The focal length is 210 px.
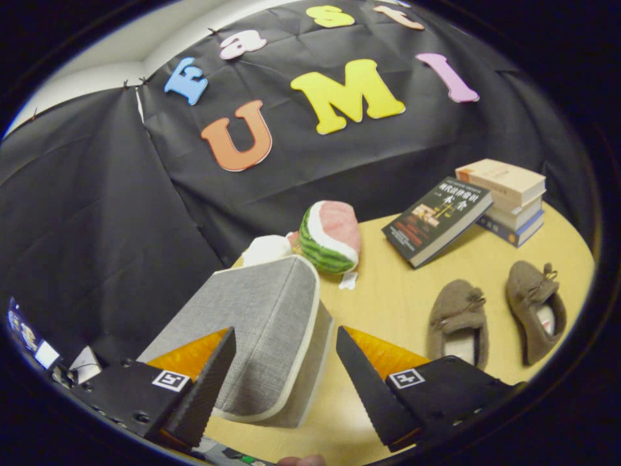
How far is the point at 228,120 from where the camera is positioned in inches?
28.14

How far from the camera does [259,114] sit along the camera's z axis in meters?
0.684

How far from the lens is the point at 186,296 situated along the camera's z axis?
0.863 metres

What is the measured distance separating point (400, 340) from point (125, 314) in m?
1.070

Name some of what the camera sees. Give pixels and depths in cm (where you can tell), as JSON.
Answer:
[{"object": "yellow table", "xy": [390, 297], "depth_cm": 37.0}, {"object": "dark book", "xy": [435, 216], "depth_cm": 43.0}, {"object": "grey fabric box", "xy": [259, 323]}, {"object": "watermelon plush", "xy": [330, 237], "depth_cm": 45.5}]

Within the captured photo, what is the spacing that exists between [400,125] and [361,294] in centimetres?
65.4

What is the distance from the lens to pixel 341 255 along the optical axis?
1.432 ft

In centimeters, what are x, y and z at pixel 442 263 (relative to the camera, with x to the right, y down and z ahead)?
(29.0, 7.4, 38.2)

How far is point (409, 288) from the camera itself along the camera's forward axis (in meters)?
0.369

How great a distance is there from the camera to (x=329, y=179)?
2.480ft

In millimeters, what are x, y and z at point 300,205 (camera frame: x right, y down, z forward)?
(-39, -126, 830)

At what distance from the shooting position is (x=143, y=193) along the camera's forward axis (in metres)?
0.761

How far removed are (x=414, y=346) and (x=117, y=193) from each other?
4.002 ft

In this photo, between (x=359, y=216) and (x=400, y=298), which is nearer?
(x=400, y=298)

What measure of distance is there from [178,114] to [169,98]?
178mm

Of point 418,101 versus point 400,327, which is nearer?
point 400,327

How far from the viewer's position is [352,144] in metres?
0.679

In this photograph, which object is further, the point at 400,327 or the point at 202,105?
the point at 202,105
